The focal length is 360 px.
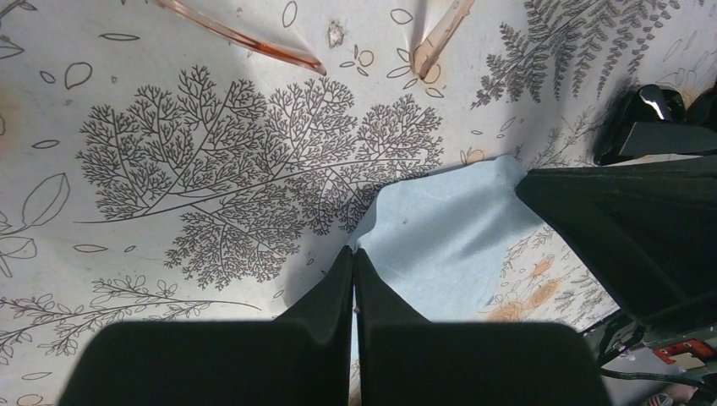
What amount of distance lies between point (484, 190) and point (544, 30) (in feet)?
0.25

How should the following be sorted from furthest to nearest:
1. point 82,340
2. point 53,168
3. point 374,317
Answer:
point 82,340, point 53,168, point 374,317

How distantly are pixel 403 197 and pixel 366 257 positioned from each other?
4.5 cm

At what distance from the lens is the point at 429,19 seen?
5.01 inches

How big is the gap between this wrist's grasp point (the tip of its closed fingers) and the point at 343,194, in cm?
2.4

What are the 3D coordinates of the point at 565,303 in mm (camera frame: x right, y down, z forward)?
(179, 84, 315)

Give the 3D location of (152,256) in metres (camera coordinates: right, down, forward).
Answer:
(-0.075, 0.018, 0.131)

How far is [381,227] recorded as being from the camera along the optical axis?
0.17 meters

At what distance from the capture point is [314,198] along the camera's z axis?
0.483ft

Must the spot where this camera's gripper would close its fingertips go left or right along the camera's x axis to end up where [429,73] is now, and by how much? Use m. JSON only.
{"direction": "right", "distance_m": 0.029}

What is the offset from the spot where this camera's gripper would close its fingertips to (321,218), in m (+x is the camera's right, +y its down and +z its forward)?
(-0.014, -0.014, 0.005)

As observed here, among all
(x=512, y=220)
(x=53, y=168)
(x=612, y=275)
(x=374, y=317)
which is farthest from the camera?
(x=512, y=220)

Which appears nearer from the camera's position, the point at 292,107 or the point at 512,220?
the point at 292,107

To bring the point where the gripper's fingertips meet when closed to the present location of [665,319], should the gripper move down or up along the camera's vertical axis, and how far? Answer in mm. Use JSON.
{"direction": "down", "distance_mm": 26}

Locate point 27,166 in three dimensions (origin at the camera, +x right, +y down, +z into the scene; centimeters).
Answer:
(-9.3, -1.1, 10.1)

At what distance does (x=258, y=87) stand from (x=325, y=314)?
0.07 m

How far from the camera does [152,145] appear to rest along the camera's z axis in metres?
0.11

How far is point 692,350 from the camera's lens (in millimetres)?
135

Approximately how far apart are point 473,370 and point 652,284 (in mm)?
160

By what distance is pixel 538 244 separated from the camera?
242 mm

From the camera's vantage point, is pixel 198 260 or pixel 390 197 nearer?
pixel 198 260

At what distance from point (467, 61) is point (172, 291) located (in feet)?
0.48

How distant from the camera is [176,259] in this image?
13.6 centimetres

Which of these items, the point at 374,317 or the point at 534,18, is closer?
the point at 374,317

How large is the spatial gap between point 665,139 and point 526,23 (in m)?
0.12

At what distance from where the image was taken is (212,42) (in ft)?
0.34

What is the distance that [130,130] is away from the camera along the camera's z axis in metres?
0.11
